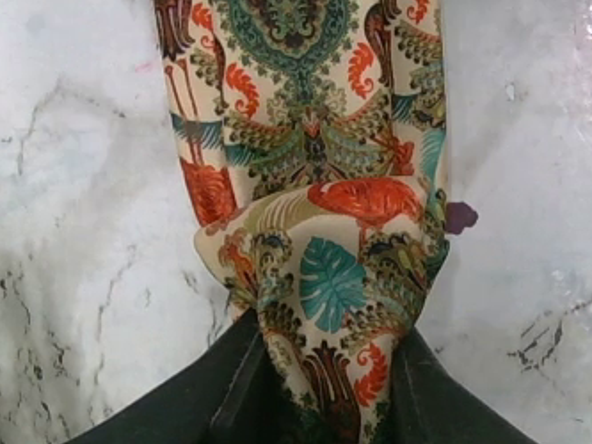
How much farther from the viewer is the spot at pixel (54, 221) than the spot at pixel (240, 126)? About 0.9 inches
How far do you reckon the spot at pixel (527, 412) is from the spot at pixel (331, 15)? About 3.7 inches
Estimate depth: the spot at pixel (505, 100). About 5.8 inches
